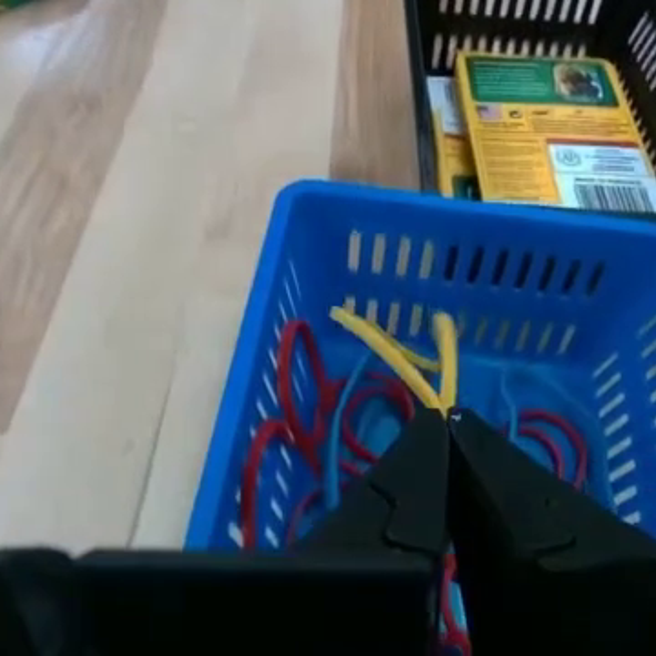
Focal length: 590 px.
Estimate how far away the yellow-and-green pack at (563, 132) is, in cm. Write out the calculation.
Real size ≈ 7.0 cm
Opposite edges: (468, 128), (641, 136)
Apparent size = √((641 - 468)² + (136 - 128)²) = 173 px
Distance = focal length × real size / apparent size = 590 × 7.0 / 173 = 23.9 cm
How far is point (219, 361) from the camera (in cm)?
19.2
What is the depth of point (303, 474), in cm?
15.9
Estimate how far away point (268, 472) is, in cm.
13.7
